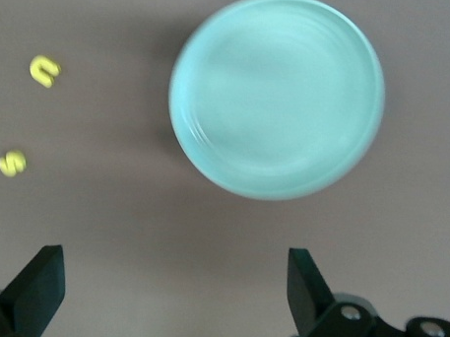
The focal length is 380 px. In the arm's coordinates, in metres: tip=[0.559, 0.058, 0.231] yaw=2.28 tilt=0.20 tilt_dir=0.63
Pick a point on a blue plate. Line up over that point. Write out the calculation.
Blue plate: pixel (278, 83)
Going straight down, the gripper lands at: (195, 108)
Error right in the picture ≈ 0.080 m
Error up in the picture ≈ 0.023 m
Picture right, in the arm's axes = (cos(yaw), sin(yaw)) = (cos(2.28), sin(2.28)) = (-0.651, 0.759)
Picture up, in the arm's axes = (-sin(yaw), cos(yaw)) = (-0.759, -0.651)
Move = error right × picture right + error up × picture up = 0.080 × (-0.651, 0.759) + 0.023 × (-0.759, -0.651) = (-0.070, 0.046) m
Goal = tip + move = (0.559, 0.058) + (-0.070, 0.046) = (0.489, 0.104) m
Length of the move = √((-0.070)² + 0.046²) = 0.084 m
Already lined up (within 0.02 m)? 0.084 ≥ 0.02, so no
